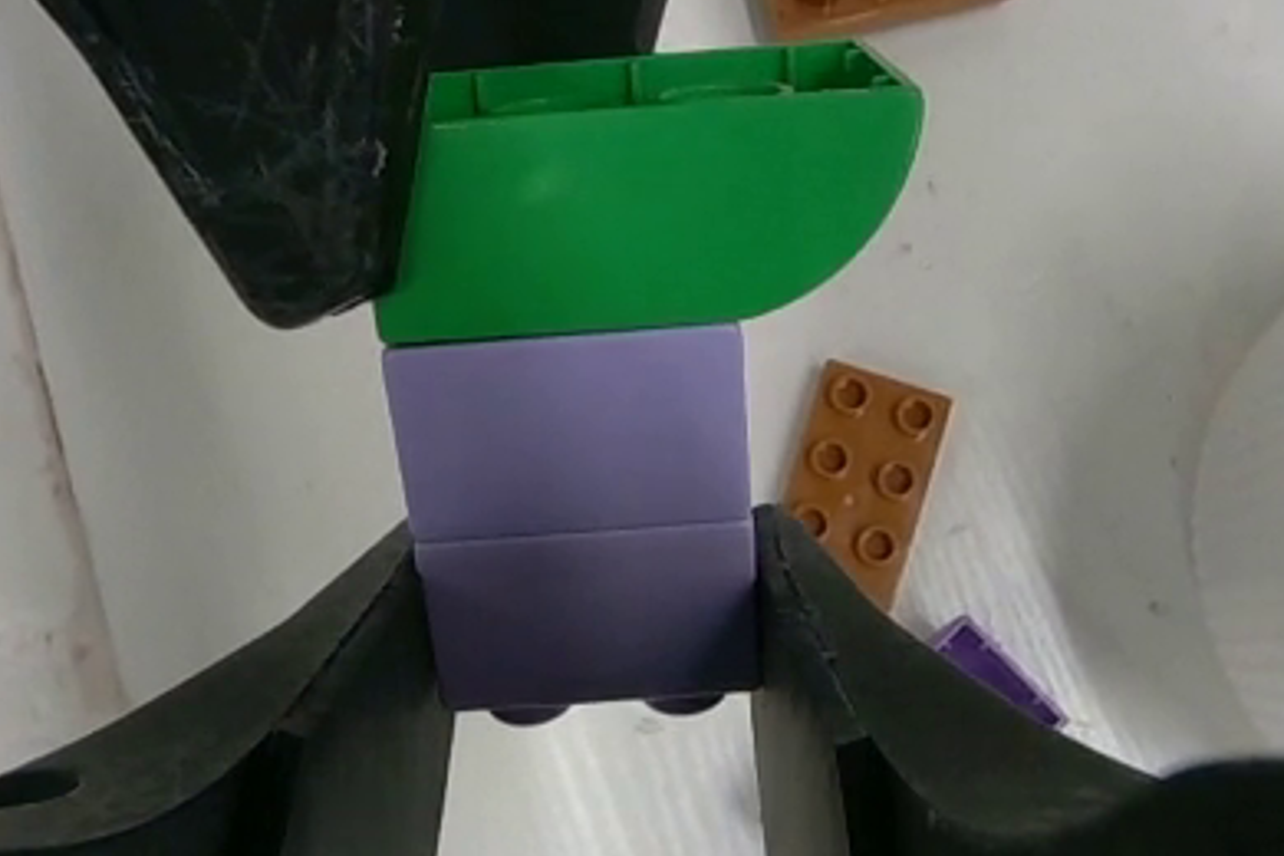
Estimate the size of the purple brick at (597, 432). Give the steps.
Actual size ≈ 3.1 cm
Edge pixels: (400, 446), (745, 422)
Apparent size = √((745 − 400)² + (446 − 422)²) = 346 px
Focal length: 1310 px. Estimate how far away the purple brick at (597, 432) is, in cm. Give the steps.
Distance from the camera = focal length × actual size / apparent size = 1310 × 3.1 / 346 = 11.7 cm
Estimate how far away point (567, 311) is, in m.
0.115
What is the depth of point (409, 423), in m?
0.118
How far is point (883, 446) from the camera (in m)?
0.307
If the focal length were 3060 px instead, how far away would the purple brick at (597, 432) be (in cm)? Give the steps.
Distance from the camera = focal length × actual size / apparent size = 3060 × 3.1 / 346 = 27.4 cm
